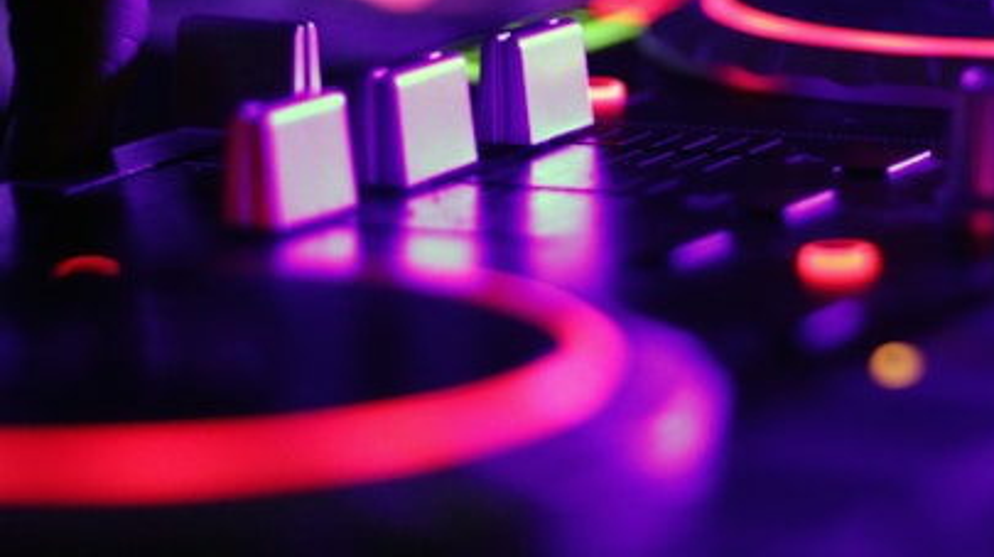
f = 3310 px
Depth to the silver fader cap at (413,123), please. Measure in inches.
15.8in
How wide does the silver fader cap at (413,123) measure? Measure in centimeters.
1.6cm
